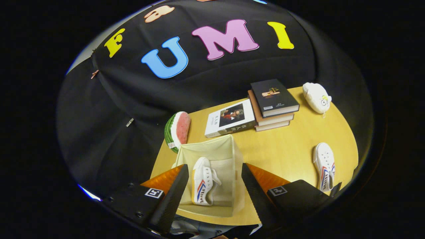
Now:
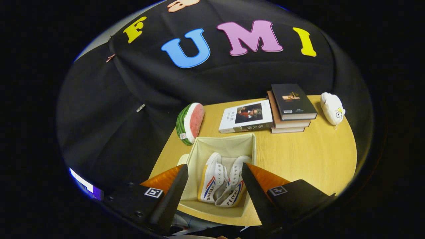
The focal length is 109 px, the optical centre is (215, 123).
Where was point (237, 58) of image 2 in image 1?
[215, 62]
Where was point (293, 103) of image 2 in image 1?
[273, 99]
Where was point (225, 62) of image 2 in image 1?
[204, 67]
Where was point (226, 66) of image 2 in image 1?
[205, 71]
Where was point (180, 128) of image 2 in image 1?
[168, 138]
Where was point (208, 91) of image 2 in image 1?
[191, 98]
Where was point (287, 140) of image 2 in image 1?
[273, 136]
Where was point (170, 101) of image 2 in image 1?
[157, 113]
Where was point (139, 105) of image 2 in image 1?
[128, 119]
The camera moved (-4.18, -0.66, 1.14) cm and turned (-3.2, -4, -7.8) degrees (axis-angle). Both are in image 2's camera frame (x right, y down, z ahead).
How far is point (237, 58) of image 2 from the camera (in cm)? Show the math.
In image 1: (215, 62)
Lens distortion: too large to triangulate
Estimated depth ≈ 57.5 cm
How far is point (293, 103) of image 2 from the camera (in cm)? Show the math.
In image 1: (273, 99)
Lens distortion: too large to triangulate
Estimated depth ≈ 38.3 cm
